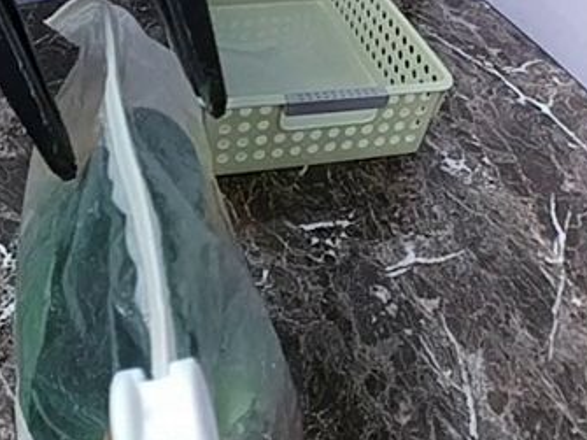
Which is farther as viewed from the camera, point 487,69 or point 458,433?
point 487,69

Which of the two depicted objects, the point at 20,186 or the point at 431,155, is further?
the point at 431,155

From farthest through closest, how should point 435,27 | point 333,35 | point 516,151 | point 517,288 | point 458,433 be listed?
point 435,27
point 333,35
point 516,151
point 517,288
point 458,433

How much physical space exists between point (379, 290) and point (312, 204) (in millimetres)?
89

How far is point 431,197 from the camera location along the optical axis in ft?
1.602

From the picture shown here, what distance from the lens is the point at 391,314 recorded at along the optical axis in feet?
1.341

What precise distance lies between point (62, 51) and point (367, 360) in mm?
428

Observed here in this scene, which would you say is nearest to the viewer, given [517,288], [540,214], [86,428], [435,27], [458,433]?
[86,428]

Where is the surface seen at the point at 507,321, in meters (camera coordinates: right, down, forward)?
(0.156, 0.074, 0.416)

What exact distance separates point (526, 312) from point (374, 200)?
149 mm

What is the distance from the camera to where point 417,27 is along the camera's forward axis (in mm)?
674

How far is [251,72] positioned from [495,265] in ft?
0.953

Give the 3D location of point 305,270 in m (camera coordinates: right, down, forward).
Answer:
(0.009, 0.036, 0.424)

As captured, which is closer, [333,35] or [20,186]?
[20,186]

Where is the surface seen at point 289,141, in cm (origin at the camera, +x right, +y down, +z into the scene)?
(-0.2, -6.0, 46.1)

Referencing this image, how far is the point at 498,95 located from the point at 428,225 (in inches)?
8.49

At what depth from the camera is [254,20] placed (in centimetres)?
63.7

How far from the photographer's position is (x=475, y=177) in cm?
51.1

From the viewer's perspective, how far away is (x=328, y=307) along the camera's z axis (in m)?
0.407

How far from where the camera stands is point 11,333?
1.164ft

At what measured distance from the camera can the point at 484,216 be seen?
1.583 ft

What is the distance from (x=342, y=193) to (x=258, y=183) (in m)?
0.068

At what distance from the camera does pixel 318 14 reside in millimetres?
658
